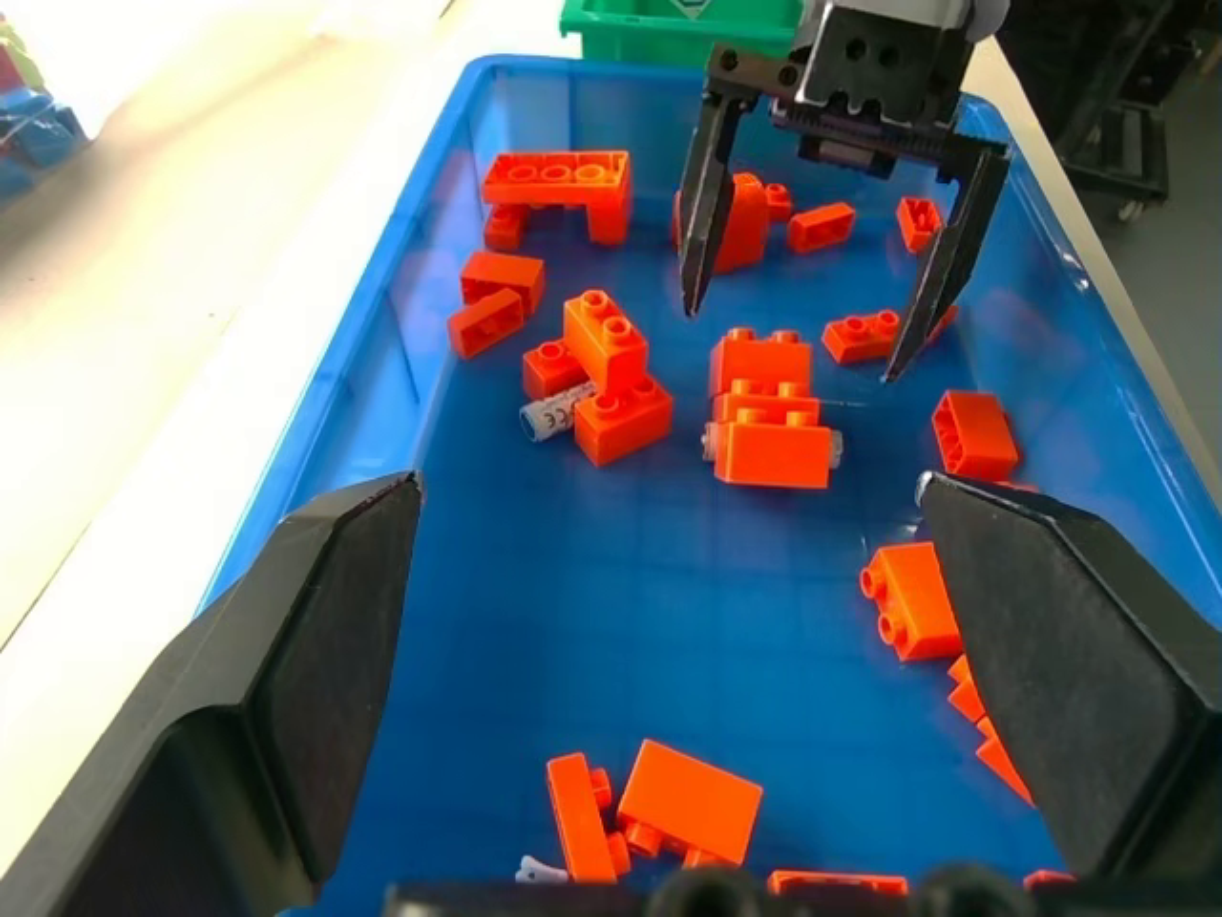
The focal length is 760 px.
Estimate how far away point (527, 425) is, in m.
0.25
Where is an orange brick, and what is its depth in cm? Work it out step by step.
Position in the image: (684, 807)
Endpoints: (625, 788), (749, 837)
Apparent span = √((749 - 625)² + (837 - 788)²) = 133 px
True span ≈ 2.9 cm
Distance = focal length × true span / apparent span = 760 × 2.9 / 133 = 16.6 cm
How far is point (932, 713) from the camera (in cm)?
20.0
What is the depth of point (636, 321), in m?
0.29
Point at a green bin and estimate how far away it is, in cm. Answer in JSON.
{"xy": [621, 29], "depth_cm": 32.5}
